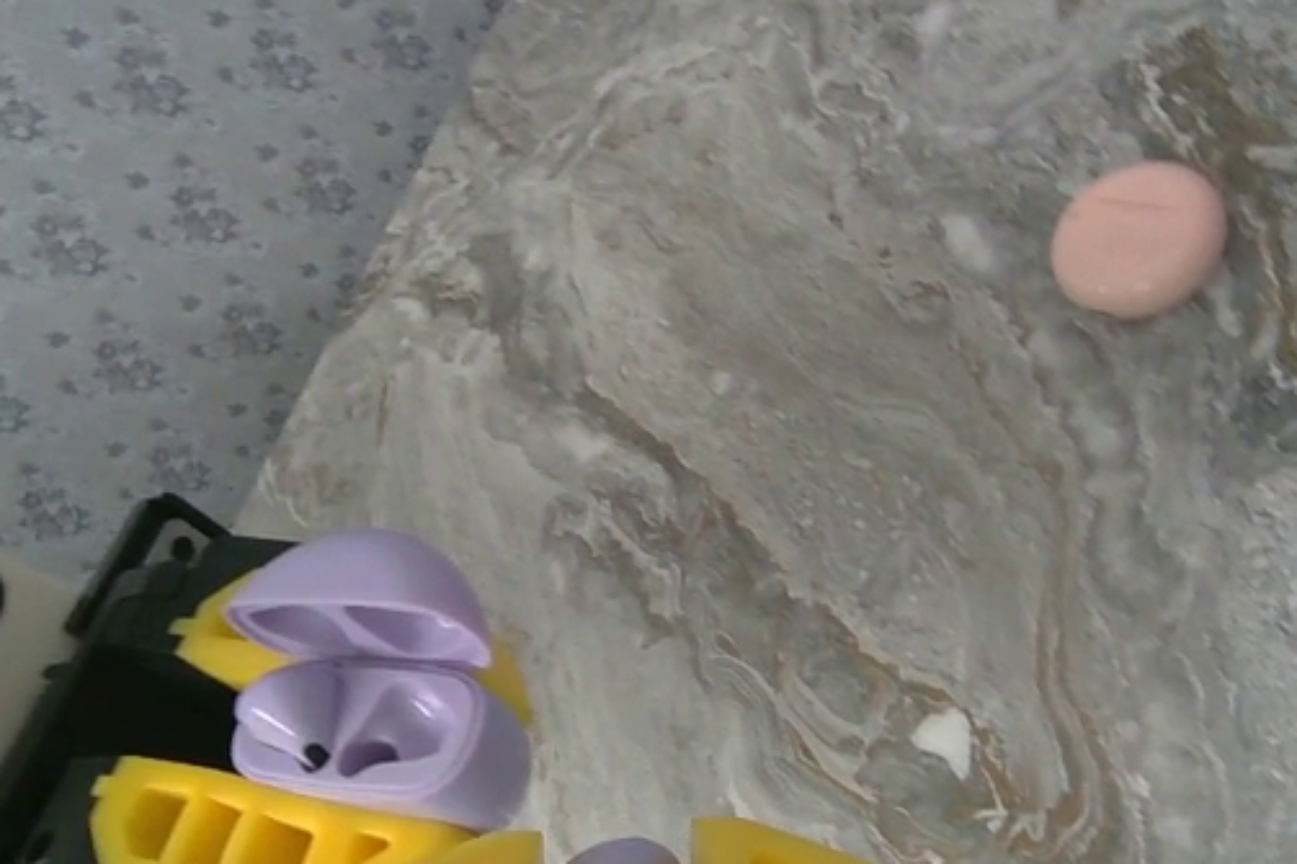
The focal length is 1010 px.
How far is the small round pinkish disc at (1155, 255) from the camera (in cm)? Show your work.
Actual size ≈ 4.6 cm
Opposite edges: (1088, 188), (1192, 292)
Apparent size = √((1192 - 1088)² + (292 - 188)²) = 147 px
Distance = focal length · actual size / apparent size = 1010 · 4.6 / 147 = 31.6 cm
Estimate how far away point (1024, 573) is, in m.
0.315
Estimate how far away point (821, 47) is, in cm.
45.5
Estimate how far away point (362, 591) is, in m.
0.150
